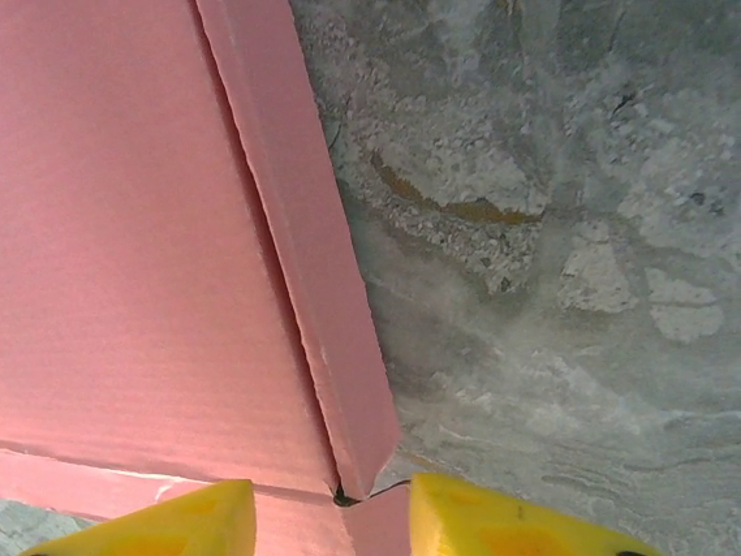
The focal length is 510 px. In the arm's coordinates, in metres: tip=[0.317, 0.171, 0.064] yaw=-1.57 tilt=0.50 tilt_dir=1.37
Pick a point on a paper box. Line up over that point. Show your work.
Paper box: at (141, 323)
Going straight down, the gripper lands at: (421, 383)
Offset right in the image: about -0.060 m
Offset up in the image: about 0.020 m
Image right, in the arm's axes = (cos(yaw), sin(yaw)) = (cos(-1.57), sin(-1.57)) = (0.001, -1.000)
Image up, in the arm's axes = (-sin(yaw), cos(yaw)) = (1.000, 0.001)
Move = offset right * image right + offset up * image up = -0.060 * (0.001, -1.000) + 0.020 * (1.000, 0.001) = (0.020, 0.060) m
Target = tip + move = (0.317, 0.171) + (0.020, 0.060) = (0.337, 0.231) m
Length of the move = sqrt(0.020^2 + 0.060^2) = 0.063 m
Lined up before moving (within 0.02 m)? 0.063 >= 0.02, so no
